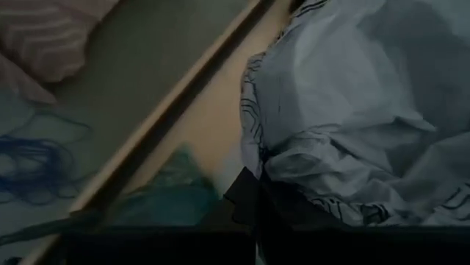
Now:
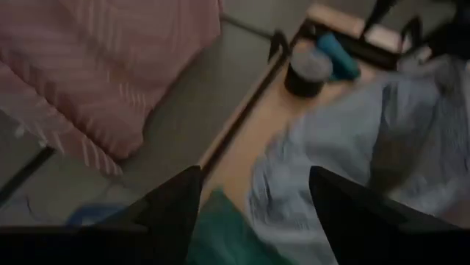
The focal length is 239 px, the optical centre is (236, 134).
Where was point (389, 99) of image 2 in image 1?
out of view
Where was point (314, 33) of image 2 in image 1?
out of view
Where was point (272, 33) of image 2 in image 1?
out of view
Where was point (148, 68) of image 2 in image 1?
out of view
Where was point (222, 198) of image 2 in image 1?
[189, 164]
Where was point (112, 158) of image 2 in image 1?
[38, 81]
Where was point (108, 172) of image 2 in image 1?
[31, 97]
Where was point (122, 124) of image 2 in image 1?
[50, 34]
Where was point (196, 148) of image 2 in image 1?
[154, 82]
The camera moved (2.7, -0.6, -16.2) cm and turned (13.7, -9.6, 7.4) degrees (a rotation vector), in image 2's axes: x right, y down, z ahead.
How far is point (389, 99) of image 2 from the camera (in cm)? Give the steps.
Match in image 1: out of view, so can't triangulate
Estimated depth ≈ 28.3 cm
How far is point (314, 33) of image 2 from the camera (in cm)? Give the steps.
Match in image 1: out of view, so can't triangulate
Estimated depth ≈ 72.2 cm
